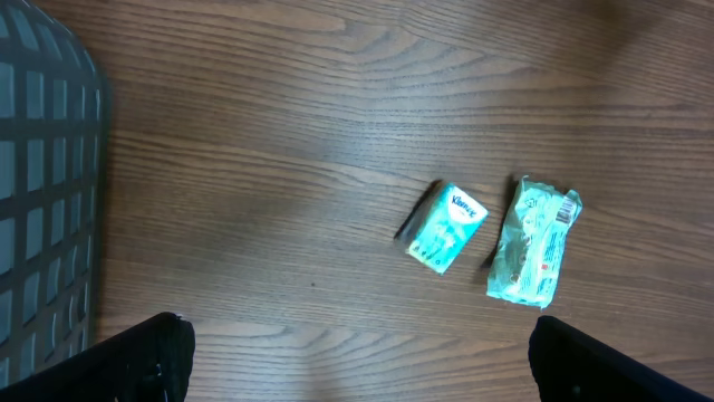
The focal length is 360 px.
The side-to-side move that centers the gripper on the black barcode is 0.20 metres to the right.
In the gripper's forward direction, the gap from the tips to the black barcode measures 0.24 metres.
